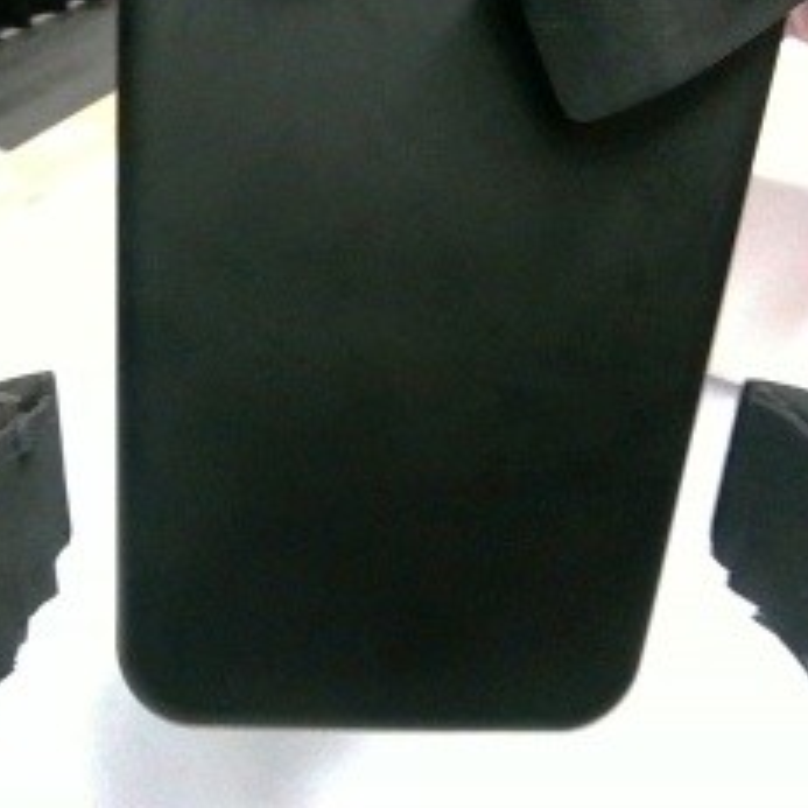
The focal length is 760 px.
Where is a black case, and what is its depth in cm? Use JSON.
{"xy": [428, 257], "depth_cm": 7.8}
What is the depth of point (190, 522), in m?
0.099
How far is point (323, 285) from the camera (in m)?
0.079
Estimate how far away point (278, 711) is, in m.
0.106
